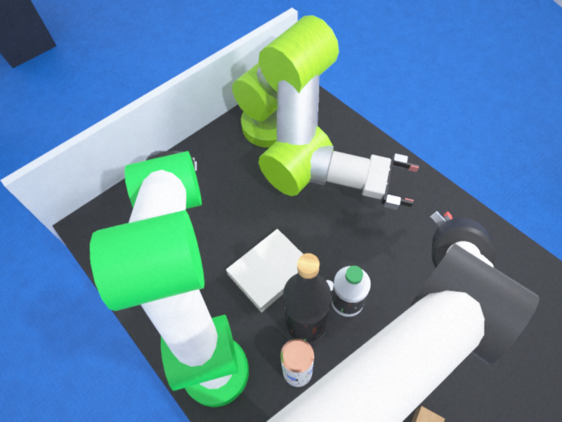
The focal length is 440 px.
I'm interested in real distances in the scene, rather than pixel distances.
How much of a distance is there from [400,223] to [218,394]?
1.687 feet

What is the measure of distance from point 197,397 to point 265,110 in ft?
1.944

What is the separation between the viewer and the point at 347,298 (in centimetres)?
77.7

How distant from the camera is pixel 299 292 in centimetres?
64.5

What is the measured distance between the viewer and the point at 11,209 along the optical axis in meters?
2.010

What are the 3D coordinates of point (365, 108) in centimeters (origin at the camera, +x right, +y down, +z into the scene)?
(43.6, -52.7, 225.1)

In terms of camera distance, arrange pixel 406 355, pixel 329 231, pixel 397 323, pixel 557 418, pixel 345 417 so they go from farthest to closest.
pixel 329 231 → pixel 557 418 → pixel 397 323 → pixel 406 355 → pixel 345 417

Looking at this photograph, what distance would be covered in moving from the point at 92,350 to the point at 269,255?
1120mm

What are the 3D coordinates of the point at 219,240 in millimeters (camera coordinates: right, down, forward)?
(-134, 65, 955)

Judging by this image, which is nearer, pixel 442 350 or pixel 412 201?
pixel 442 350

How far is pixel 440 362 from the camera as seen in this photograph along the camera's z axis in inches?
13.63

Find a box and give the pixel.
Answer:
(265, 269)

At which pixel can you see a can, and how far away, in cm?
(297, 362), 68.7 cm

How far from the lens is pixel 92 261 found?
439 millimetres

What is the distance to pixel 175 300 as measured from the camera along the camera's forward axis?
1.645 ft

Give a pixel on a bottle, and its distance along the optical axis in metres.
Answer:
[306,302], 0.651 metres

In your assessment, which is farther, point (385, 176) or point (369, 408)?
point (385, 176)

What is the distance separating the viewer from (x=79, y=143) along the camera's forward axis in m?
0.900

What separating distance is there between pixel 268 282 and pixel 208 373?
263mm

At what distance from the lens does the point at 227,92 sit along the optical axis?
3.633 ft
